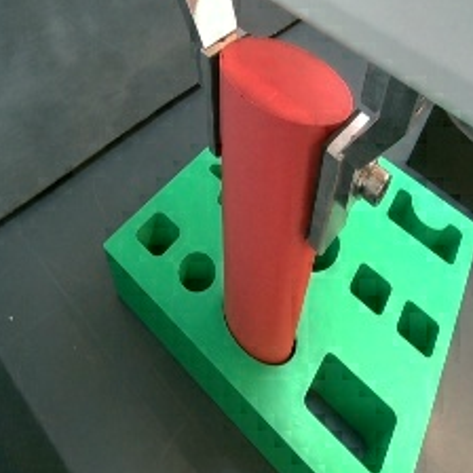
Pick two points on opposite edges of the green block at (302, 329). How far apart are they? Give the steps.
Actual span ≈ 24.2 cm
Edge pixels: (219, 406), (442, 203)
Span in the image = √((442 − 219)² + (406 − 203)²) = 302 px
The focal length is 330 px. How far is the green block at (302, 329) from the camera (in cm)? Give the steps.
Depth = focal length × actual span ÷ span in the image = 330 × 24.2 ÷ 302 = 26.4 cm
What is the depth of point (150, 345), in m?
0.26
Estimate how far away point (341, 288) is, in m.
0.25
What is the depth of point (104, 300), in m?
0.28
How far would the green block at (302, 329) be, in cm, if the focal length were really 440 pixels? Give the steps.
Depth = focal length × actual span ÷ span in the image = 440 × 24.2 ÷ 302 = 35.3 cm
